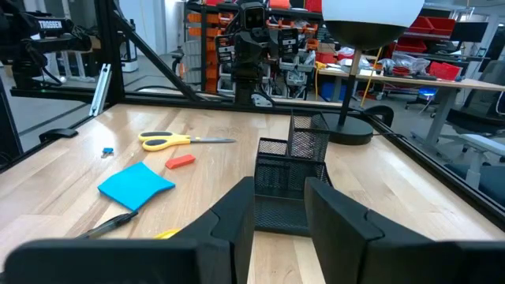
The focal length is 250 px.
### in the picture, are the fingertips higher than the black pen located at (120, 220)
yes

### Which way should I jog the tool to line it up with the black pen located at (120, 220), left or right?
left

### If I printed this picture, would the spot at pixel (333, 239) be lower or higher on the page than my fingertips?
lower

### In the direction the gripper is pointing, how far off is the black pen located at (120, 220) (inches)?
6.0

